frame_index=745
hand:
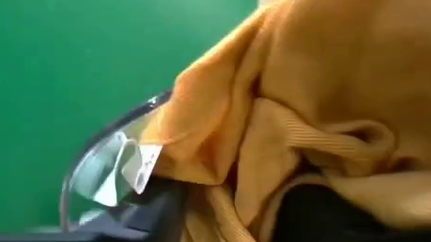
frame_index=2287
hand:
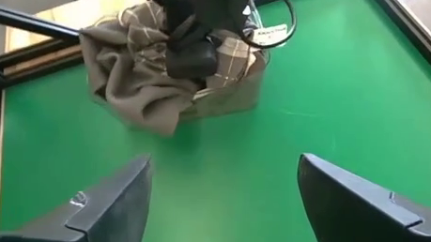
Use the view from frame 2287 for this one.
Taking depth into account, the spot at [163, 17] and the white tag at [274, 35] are 14.3 centimetres apart.
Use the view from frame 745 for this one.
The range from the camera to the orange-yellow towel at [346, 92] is 7.8 centimetres.
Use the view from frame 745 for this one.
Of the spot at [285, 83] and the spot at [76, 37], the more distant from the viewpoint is the spot at [76, 37].
